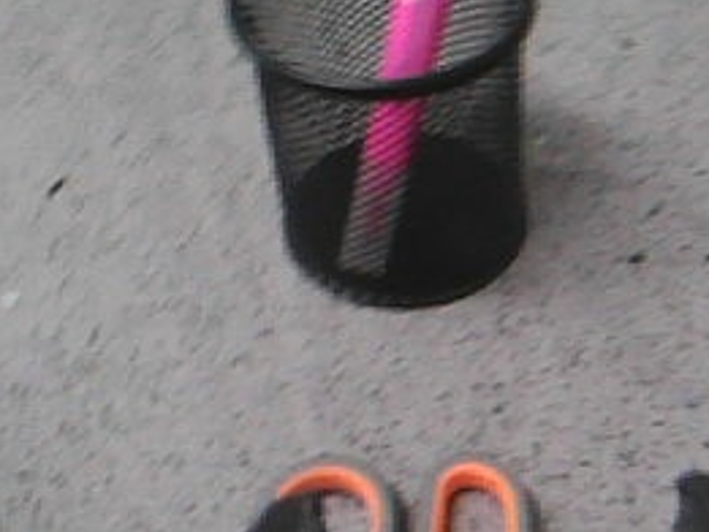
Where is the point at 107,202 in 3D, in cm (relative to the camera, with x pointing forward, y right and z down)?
(46.6, -8.3, -2.2)

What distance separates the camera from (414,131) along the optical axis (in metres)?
0.377

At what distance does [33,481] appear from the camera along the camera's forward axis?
393 mm

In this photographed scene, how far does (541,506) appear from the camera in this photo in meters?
0.372

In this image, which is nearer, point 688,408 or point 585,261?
point 688,408

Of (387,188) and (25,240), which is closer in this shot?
(387,188)

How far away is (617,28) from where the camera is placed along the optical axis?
508 mm

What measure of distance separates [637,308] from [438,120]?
0.304ft

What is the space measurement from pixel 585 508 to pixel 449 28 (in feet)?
0.483

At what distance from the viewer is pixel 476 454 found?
38.4 centimetres

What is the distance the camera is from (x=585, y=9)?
1.697ft

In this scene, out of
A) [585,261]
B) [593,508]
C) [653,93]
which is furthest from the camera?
[653,93]

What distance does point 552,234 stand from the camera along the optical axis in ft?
1.443

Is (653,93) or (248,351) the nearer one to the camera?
(248,351)

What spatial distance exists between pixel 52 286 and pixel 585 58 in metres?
0.210

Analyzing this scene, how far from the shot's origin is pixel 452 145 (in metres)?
0.391

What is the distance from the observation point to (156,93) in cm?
50.3

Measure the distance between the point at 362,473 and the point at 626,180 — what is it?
0.488 ft

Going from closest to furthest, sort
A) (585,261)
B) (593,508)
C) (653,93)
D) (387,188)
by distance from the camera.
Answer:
(593,508), (387,188), (585,261), (653,93)

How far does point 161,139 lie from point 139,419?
0.121 m

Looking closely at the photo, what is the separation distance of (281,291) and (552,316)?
8.8 cm

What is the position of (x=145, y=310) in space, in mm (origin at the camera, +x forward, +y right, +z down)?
(432, -65, 14)

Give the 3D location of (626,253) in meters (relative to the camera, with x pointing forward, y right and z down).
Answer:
(0.431, 0.089, -0.004)
